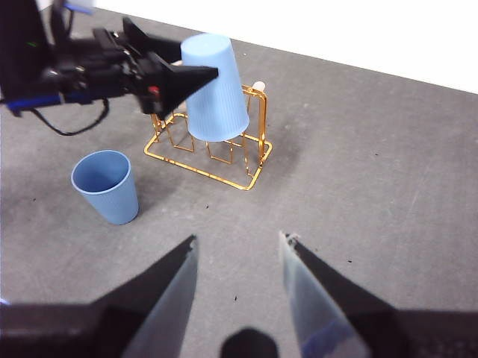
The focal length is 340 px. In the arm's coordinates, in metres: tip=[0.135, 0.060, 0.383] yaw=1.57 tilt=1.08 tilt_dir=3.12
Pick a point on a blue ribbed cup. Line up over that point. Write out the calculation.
Blue ribbed cup: pixel (218, 117)
Where the gripper would land: below the image
Error right in the image ≈ -0.029 m
Error up in the image ≈ 0.280 m
Image right, in the arm's axes = (cos(yaw), sin(yaw)) = (cos(1.57), sin(1.57)) = (0.001, 1.000)
Image up, in the arm's axes = (-sin(yaw), cos(yaw)) = (-1.000, 0.001)
Move = error right × image right + error up × image up = -0.029 × (0.001, 1.000) + 0.280 × (-1.000, 0.001) = (-0.280, -0.029) m
Target = tip + move = (0.135, 0.060) + (-0.280, -0.029) = (-0.145, 0.031) m
Distance to move = √((-0.280)² + (-0.029)²) = 0.281 m
Lined up before the move (within 0.02 m)? 0.281 ≥ 0.02, so no
